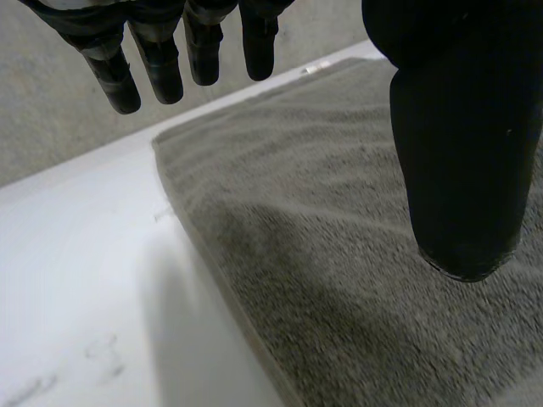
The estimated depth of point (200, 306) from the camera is 18.7 centimetres.
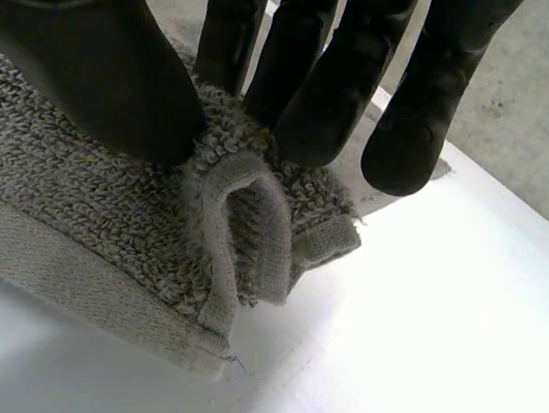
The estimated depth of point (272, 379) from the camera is 17.1 centimetres.
